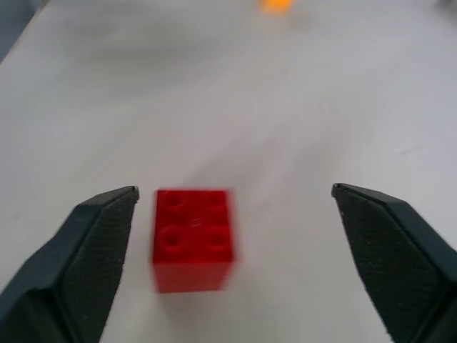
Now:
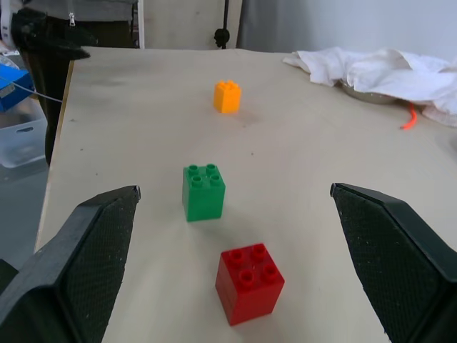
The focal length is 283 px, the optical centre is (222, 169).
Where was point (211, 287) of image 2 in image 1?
[146, 235]
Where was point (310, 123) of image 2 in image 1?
[370, 54]
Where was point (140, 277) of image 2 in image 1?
[62, 200]
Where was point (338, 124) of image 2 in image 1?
[407, 62]
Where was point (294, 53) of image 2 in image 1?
out of view
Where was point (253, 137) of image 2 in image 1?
[284, 57]
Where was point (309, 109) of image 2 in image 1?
[375, 36]
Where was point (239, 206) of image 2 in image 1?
[228, 140]
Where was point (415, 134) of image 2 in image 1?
out of view
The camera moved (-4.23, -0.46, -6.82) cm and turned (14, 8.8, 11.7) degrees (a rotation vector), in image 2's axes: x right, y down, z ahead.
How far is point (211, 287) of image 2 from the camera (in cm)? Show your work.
In image 1: (146, 235)
Lens distortion: small
Without the rotation = (146, 235) rotated by (-14, -8.8, -11.7) degrees = (112, 342)
Disparity in x = 112 - 211 = -99 px
Pixels from centre = 112 - 222 = -110 px
Depth = (focal length * move right - pixels from centre * move ahead) / disparity = (283 * (-4.23) - (-110) * (-6.82)) / (-99) = (-1197.09 - 750.2) / (-99) = -1947.29 / (-99) = 19.7 cm
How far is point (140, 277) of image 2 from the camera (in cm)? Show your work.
In image 1: (62, 200)
Lens distortion: small
Without the rotation = (62, 200) rotated by (-14, -8.8, -11.7) degrees = (2, 325)
Disparity in x = 2 - 140 = -138 px
Pixels from centre = 2 - 222 = -220 px
Depth = (focal length * move right - pixels from centre * move ahead) / disparity = (283 * (-4.23) - (-220) * (-6.82)) / (-138) = (-1197.09 - 1500.4) / (-138) = -2697.49 / (-138) = 19.5 cm
